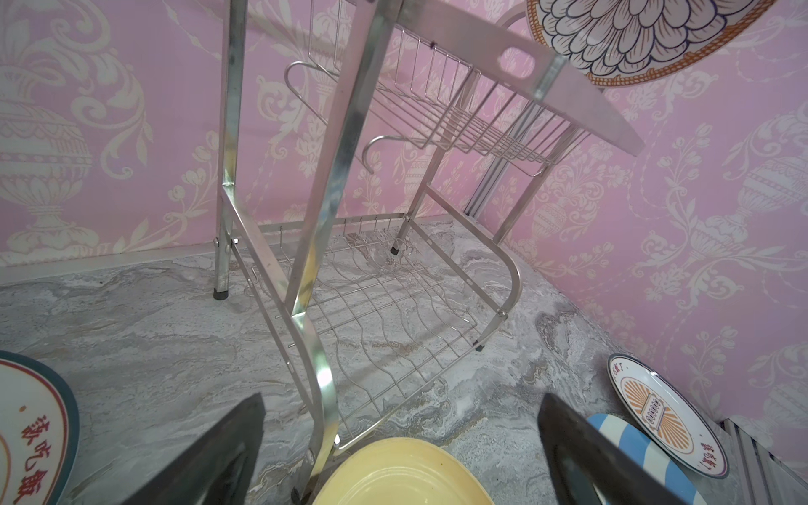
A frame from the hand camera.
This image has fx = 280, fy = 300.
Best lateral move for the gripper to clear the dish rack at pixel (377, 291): right.
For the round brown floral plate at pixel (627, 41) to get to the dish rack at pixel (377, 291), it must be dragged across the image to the left.
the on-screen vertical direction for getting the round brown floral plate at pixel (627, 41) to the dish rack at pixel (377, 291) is down
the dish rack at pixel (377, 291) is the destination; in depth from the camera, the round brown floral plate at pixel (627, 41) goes farther
